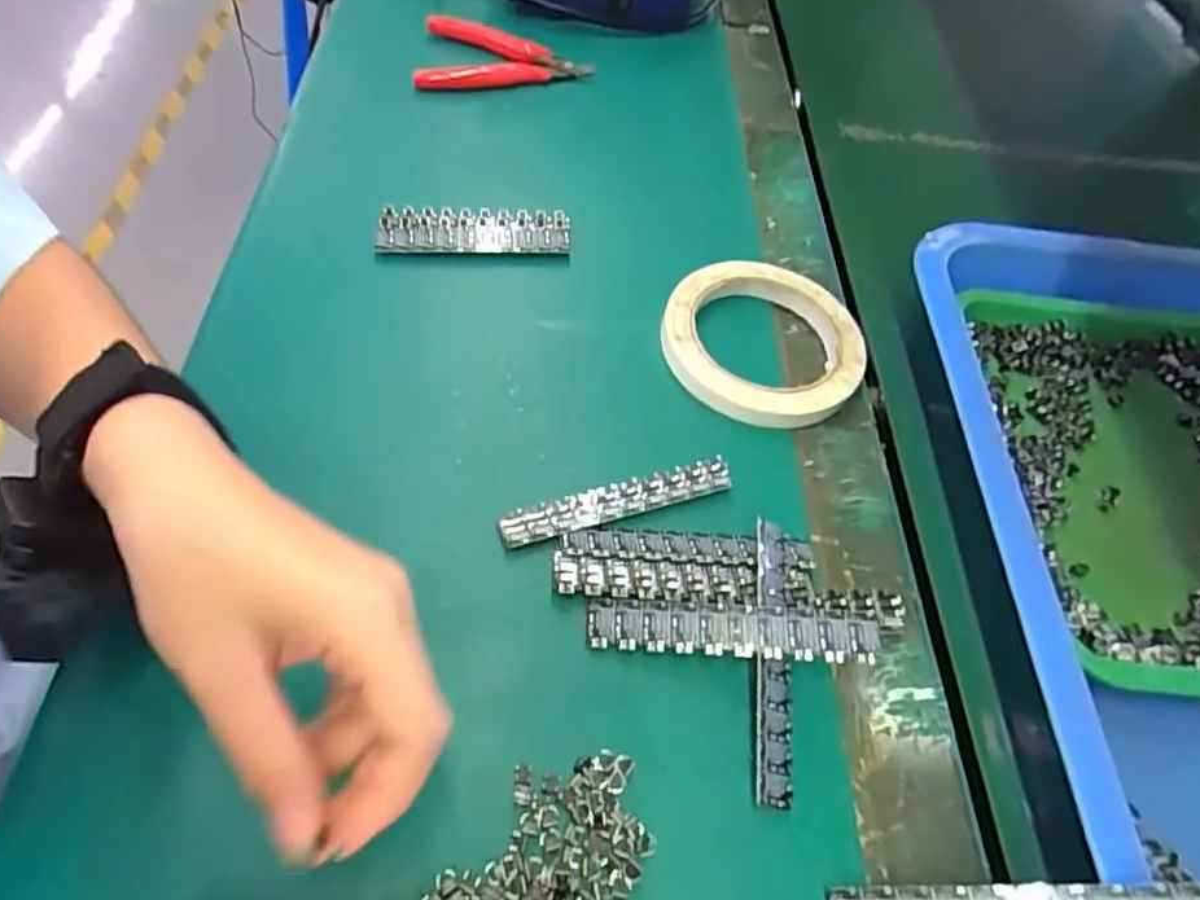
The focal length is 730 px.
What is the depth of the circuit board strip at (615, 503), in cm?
33.1
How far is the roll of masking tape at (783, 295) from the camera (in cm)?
38.8
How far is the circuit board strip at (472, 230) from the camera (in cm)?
41.9
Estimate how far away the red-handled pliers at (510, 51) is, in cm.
52.1
